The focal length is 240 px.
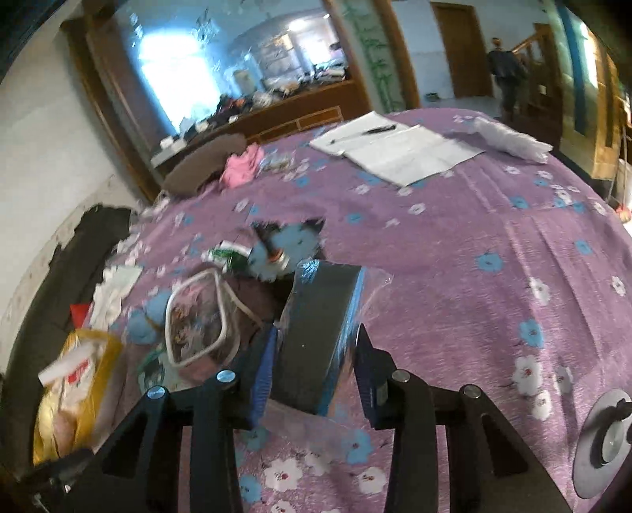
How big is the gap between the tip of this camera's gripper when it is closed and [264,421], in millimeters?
74

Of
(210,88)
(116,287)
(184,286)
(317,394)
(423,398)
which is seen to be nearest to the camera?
(423,398)

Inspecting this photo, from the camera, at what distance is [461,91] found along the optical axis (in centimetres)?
267.3

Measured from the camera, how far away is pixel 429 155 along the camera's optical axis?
0.31m

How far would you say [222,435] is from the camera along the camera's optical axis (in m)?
0.05

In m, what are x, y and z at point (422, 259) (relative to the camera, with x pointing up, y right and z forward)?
(0.007, 0.090, 0.189)

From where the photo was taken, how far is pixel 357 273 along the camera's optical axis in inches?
4.23

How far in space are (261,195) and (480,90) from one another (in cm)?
454.7

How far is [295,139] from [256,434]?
1.909ft

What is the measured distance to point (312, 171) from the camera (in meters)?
0.38

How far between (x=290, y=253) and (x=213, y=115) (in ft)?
4.24

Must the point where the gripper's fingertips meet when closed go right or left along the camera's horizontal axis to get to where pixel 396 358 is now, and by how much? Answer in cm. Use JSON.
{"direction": "right", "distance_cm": 5.2}

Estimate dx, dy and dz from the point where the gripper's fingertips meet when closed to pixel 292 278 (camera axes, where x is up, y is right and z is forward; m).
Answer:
(0.029, -0.015, 0.031)

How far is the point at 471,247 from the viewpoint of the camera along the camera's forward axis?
177mm

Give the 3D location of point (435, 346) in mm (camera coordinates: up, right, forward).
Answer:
(-51, 78, 137)

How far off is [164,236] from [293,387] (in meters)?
0.44

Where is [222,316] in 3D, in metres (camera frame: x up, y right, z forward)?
(-0.036, -0.068, 0.172)

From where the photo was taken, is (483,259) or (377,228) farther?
(377,228)

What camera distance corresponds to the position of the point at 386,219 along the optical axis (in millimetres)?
240

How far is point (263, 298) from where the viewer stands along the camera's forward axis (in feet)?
0.58

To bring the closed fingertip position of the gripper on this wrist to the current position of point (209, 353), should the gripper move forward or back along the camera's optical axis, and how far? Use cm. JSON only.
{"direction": "forward", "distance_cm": 2.7}

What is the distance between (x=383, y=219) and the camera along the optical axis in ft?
0.79

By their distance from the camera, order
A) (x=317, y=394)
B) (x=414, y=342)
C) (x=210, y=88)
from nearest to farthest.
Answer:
(x=317, y=394)
(x=414, y=342)
(x=210, y=88)

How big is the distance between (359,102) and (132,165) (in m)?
1.42

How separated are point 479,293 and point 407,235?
0.288 feet

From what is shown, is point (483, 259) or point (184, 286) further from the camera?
point (184, 286)
